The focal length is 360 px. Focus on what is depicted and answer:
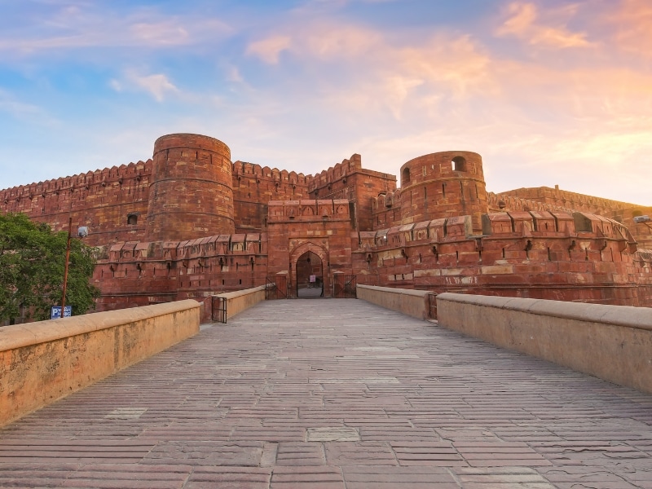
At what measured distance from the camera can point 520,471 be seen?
1730mm

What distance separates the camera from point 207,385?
324 cm

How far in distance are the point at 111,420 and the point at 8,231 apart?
19.5 m

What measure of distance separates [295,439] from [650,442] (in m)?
1.98

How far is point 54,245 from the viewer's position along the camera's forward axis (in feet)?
58.9

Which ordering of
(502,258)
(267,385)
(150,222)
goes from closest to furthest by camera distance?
1. (267,385)
2. (502,258)
3. (150,222)

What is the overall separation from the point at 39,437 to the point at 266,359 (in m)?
2.31

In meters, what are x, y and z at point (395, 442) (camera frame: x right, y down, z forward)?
(0.39, 1.12, 2.05)

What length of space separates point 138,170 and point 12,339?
31054mm

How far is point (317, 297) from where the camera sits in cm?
1722

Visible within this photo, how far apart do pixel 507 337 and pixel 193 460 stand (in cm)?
411

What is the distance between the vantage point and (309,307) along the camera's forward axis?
11.3m

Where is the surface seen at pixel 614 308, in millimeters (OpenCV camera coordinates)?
(2490, 551, 3129)

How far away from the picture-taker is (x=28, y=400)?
8.60 ft

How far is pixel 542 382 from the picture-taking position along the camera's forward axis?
318cm

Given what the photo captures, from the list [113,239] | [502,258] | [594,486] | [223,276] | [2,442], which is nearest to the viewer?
[594,486]

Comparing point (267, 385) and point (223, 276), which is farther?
point (223, 276)

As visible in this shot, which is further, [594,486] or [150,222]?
[150,222]

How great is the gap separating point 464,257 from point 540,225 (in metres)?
3.11

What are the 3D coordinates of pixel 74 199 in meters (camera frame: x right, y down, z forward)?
(-22.11, -3.98, 31.92)

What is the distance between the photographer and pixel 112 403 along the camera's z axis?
2.82 m

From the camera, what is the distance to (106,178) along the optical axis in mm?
30922
